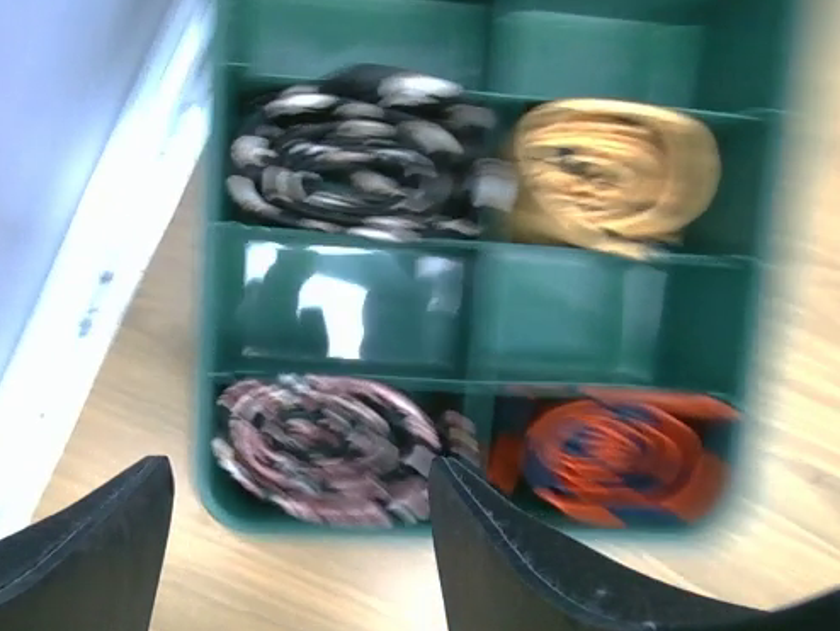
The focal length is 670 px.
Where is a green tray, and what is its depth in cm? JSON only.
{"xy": [490, 315], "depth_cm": 33.4}
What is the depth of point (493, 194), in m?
0.271
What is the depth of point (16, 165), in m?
0.273
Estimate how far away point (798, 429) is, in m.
0.378
